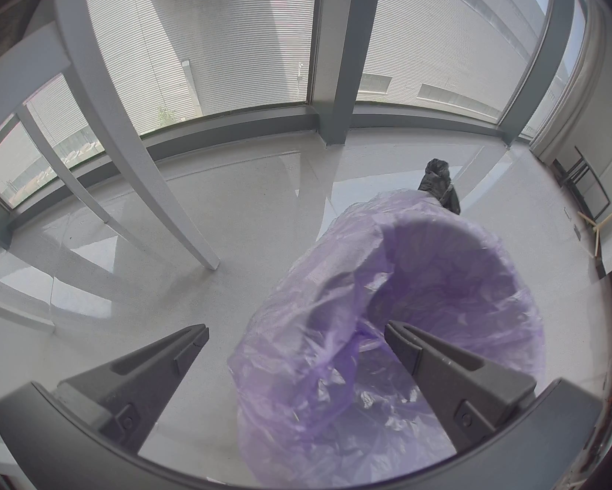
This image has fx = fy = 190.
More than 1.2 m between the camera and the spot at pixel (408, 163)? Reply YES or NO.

NO

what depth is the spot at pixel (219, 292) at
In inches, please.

12.5

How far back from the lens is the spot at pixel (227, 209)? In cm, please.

39.1

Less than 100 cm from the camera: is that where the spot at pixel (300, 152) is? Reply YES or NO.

YES

